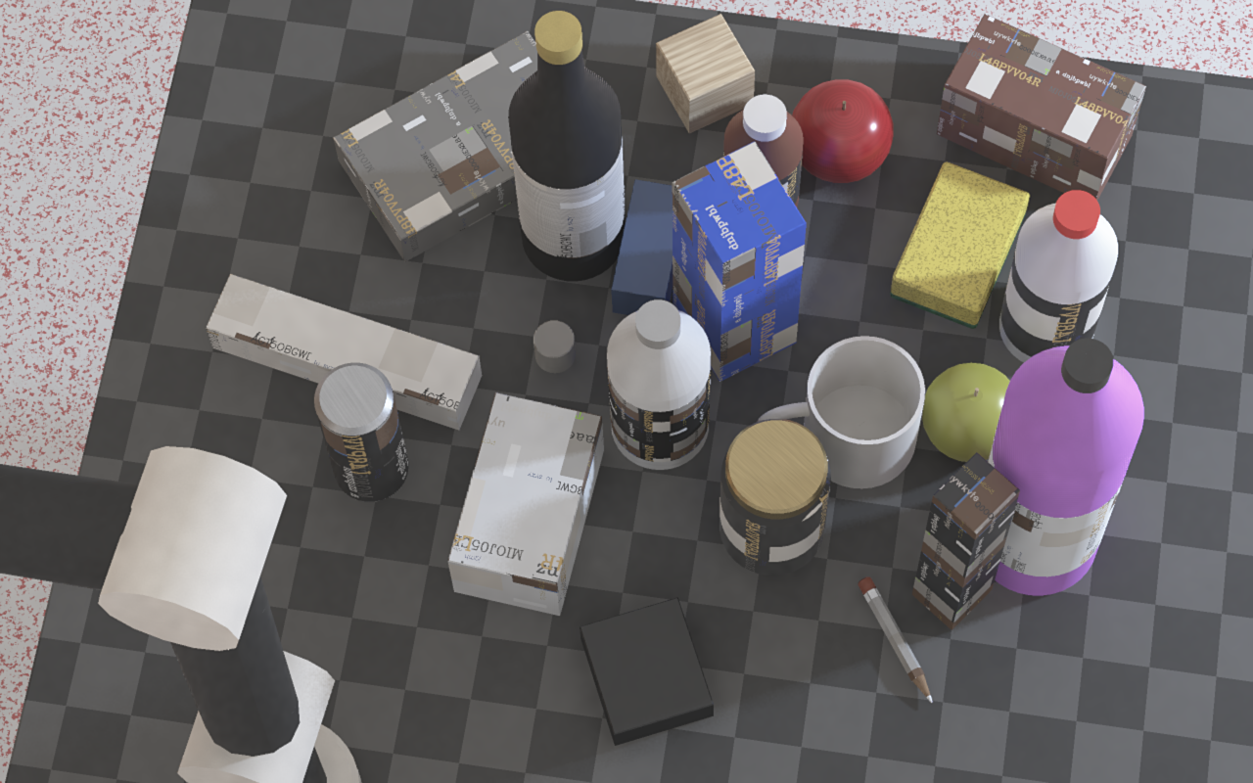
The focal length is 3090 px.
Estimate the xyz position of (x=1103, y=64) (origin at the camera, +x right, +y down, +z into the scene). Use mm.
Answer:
(356, -244, 2304)

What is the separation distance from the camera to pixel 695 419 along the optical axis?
212.5 cm

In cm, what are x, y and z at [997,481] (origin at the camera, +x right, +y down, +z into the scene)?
(23.6, 5.7, 196.8)

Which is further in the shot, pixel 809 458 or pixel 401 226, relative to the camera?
pixel 401 226

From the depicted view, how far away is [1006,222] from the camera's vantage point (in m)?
2.219

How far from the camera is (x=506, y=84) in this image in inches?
89.03

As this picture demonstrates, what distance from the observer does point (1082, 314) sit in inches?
83.76

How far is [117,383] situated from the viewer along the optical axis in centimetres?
221.8

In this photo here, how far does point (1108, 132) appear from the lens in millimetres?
2194

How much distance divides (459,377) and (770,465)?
0.253m

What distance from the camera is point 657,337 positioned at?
2026 millimetres

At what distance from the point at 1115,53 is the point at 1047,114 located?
3.236 feet

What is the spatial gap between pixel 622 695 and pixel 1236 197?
0.592 meters

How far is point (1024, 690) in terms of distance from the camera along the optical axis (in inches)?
83.39

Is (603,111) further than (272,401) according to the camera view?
No

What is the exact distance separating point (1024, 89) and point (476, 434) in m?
0.462

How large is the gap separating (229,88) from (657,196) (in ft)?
1.118

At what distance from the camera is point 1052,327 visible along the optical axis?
2.142m

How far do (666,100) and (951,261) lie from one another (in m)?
0.254

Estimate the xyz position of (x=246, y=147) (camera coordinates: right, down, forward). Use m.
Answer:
(-0.282, -0.181, 2.289)
